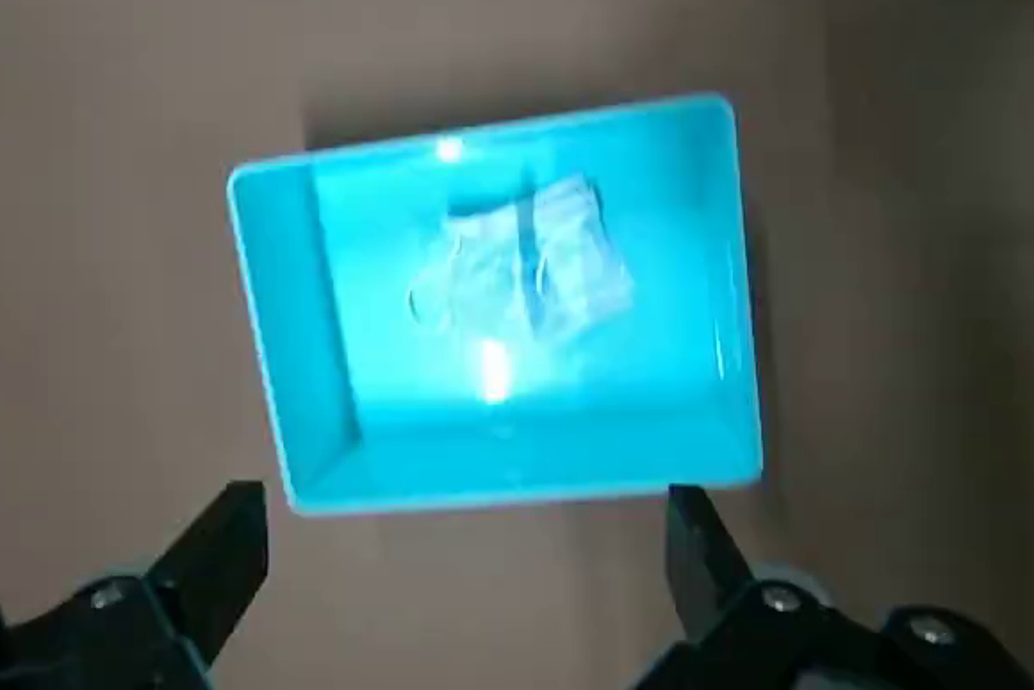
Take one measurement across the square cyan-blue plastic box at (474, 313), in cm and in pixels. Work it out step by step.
Physical size ~ 31.7 cm
Opposite edges: (254, 334), (749, 287)
Apparent size = sqrt((749 - 254)**2 + (334 - 287)**2) = 497 px
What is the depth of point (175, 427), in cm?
58.1
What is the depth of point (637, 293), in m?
0.513
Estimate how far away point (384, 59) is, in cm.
51.3
